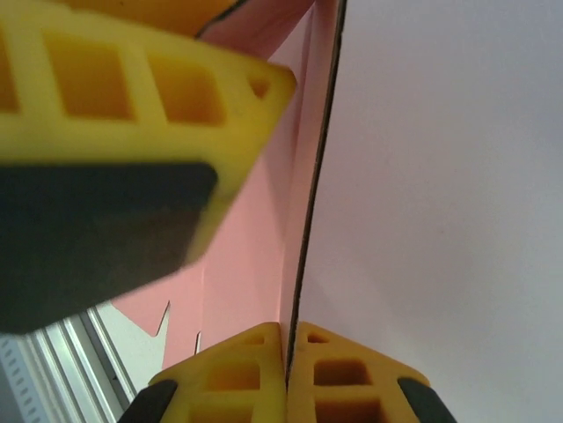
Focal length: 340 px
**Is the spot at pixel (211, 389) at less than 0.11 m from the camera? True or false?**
True

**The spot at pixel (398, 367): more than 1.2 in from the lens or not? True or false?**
True

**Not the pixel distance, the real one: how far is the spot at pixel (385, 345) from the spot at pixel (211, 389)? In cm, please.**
15.7 cm

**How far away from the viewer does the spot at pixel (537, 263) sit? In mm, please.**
167 mm

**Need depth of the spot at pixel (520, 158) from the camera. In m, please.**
0.169 m

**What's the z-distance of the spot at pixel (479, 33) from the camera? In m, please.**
0.174 m

